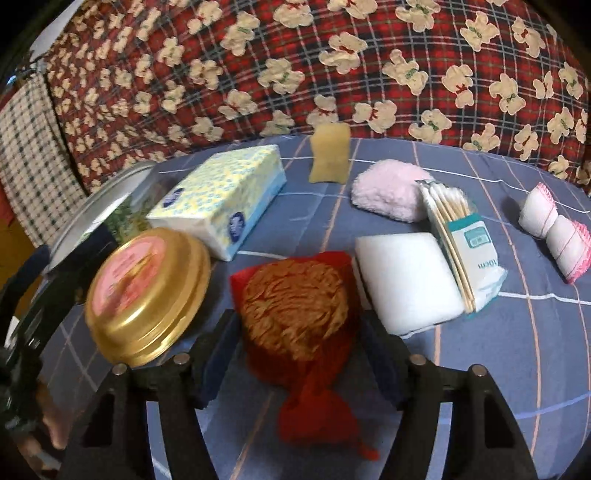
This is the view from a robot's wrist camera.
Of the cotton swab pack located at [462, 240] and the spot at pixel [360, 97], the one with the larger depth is the spot at pixel [360, 97].
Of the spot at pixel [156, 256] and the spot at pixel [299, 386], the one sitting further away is the spot at pixel [156, 256].
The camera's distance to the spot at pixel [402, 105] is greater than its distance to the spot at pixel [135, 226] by 66 millimeters.
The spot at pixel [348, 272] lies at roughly 134 millimeters from the camera.
